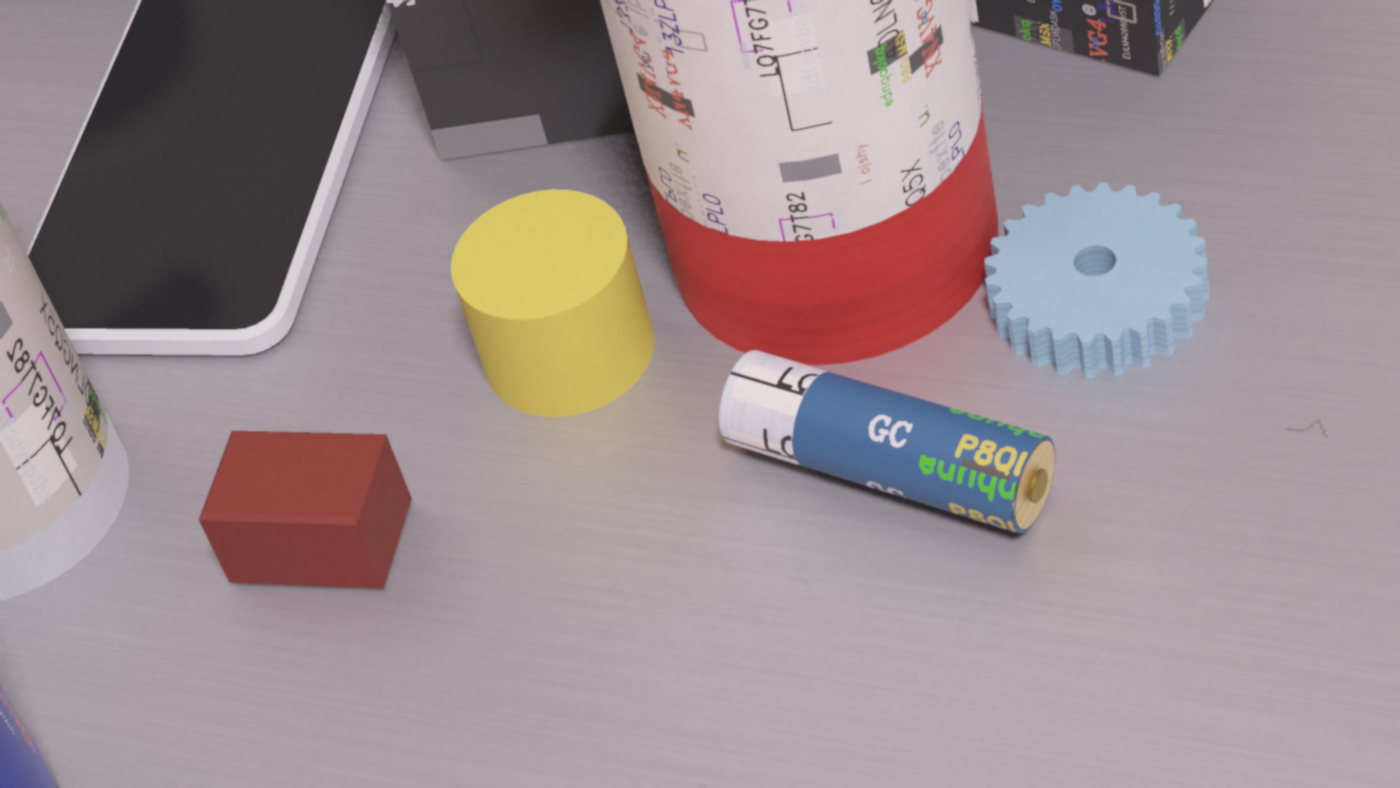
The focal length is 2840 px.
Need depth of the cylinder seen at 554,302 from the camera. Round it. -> 61 cm from the camera.
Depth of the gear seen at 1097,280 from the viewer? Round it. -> Estimated at 62 cm.
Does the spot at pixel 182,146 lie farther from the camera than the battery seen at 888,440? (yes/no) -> Yes
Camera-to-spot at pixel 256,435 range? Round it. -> I'd say 62 cm.
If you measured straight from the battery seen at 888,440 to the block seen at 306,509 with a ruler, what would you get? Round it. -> Somewhere around 12 cm.
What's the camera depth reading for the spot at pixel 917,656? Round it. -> Roughly 58 cm.
